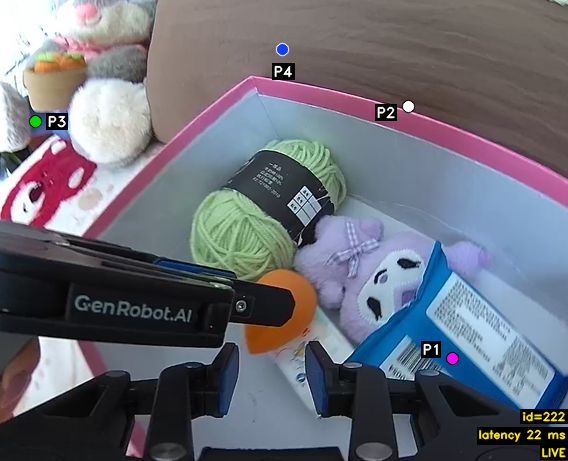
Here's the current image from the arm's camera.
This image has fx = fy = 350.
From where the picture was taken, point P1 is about 15.3 cm away.
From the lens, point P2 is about 18.2 cm away.
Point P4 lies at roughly 22.8 cm from the camera.
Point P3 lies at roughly 41.4 cm from the camera.
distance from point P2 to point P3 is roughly 51.0 cm
